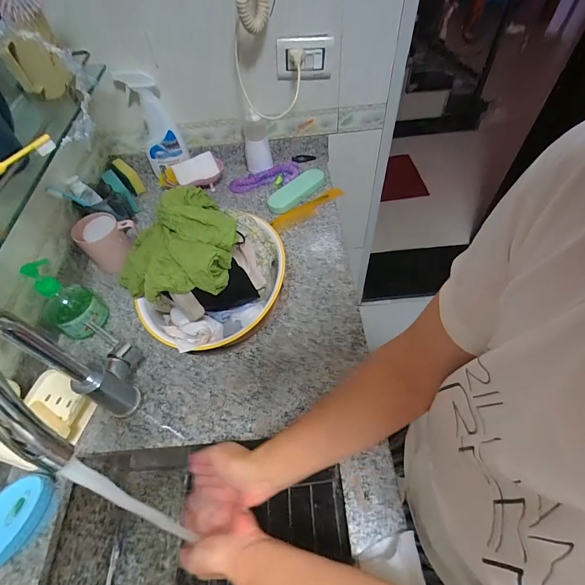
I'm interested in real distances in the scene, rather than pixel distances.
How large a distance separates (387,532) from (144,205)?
81.6cm

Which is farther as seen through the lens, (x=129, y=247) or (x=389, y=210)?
(x=389, y=210)

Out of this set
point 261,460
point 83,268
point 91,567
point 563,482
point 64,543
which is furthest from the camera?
point 83,268

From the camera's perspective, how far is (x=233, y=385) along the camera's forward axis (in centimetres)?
54.9

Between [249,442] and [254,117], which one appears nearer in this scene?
[249,442]

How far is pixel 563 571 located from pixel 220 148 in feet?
3.011

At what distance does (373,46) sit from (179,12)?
384 millimetres

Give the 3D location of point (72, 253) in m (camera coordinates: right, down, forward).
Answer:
(-0.454, -0.079, 0.681)

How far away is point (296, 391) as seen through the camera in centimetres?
53.8

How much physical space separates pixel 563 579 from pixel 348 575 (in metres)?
0.192

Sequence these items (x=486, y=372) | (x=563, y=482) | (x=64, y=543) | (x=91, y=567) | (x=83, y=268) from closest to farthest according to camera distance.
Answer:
(x=563, y=482) < (x=486, y=372) < (x=64, y=543) < (x=91, y=567) < (x=83, y=268)

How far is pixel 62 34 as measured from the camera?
2.318 ft

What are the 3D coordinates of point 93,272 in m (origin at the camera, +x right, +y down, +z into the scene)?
(-0.425, -0.042, 0.705)

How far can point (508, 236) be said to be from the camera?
22.1cm

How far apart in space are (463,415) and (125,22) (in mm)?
866

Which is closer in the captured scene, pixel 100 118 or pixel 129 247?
pixel 129 247

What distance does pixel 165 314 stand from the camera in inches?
26.18

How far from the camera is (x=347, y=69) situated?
28.14 inches

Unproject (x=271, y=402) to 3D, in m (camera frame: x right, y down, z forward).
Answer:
(-0.033, 0.177, 0.529)

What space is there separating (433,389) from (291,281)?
1.234ft

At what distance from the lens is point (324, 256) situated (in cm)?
70.3

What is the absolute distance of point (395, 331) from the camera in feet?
4.930

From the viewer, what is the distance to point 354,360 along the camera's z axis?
56.5 centimetres
